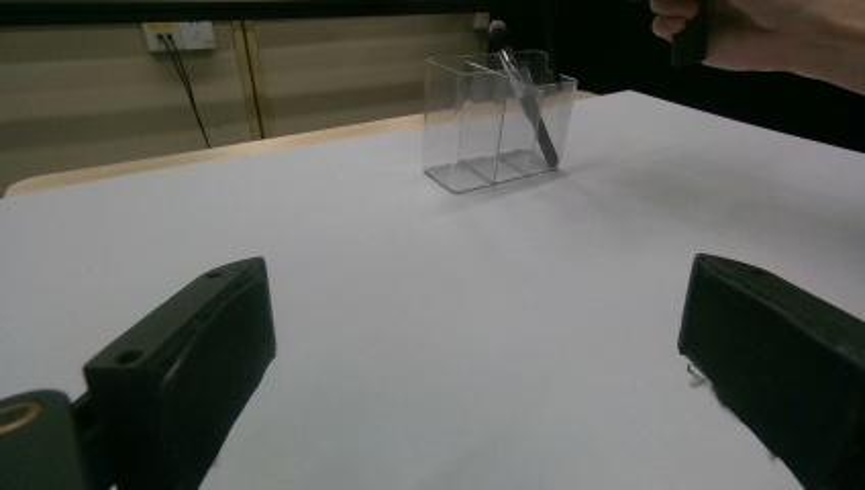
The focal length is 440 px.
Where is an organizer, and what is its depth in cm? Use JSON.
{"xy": [490, 113], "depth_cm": 35.4}
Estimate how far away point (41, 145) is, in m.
1.141
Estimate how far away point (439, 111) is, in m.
0.366
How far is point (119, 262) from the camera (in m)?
0.282
